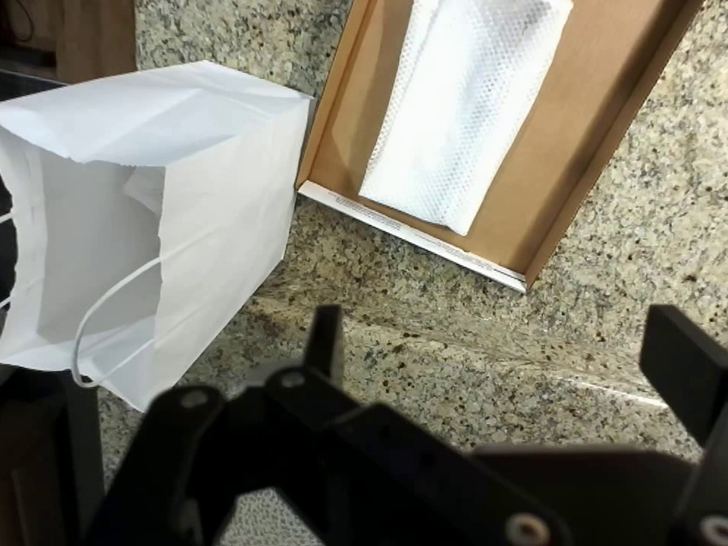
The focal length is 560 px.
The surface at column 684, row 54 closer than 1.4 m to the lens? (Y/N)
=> Y.
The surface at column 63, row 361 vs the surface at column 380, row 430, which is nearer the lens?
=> surface at column 380, row 430
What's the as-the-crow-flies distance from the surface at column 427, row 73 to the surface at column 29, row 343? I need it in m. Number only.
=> 0.477
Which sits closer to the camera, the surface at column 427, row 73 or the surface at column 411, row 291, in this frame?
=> surface at column 427, row 73
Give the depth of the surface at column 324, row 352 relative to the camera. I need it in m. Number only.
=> 0.130
